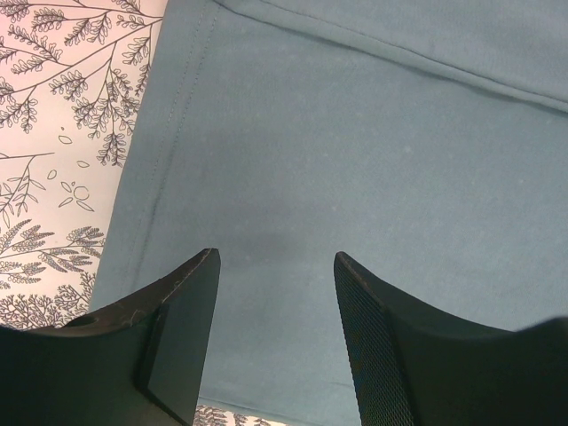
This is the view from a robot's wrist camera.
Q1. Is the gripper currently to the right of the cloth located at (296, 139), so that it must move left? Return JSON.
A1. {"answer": false}

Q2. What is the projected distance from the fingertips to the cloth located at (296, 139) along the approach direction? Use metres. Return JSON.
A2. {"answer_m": 0.071}

